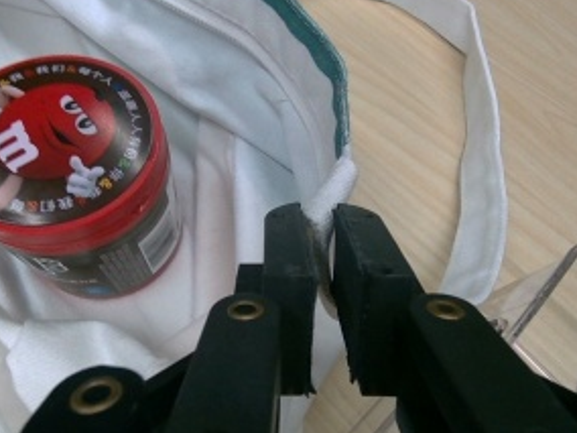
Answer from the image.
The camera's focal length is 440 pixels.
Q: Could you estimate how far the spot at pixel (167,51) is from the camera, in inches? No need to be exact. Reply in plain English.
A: Measured from the camera, the spot at pixel (167,51) is 7 inches away.
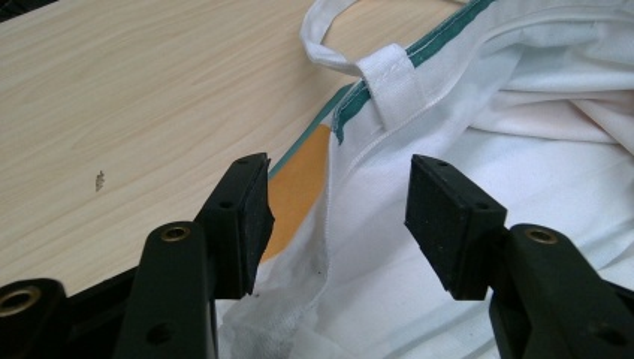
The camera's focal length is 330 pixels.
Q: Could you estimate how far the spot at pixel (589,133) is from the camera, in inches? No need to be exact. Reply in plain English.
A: Measured from the camera, the spot at pixel (589,133) is 9 inches away.
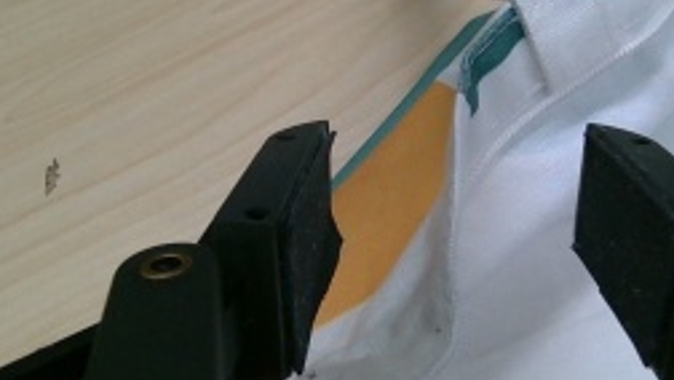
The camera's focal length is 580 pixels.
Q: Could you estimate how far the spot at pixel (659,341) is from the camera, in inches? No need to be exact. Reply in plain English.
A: Measured from the camera, the spot at pixel (659,341) is 3 inches away.
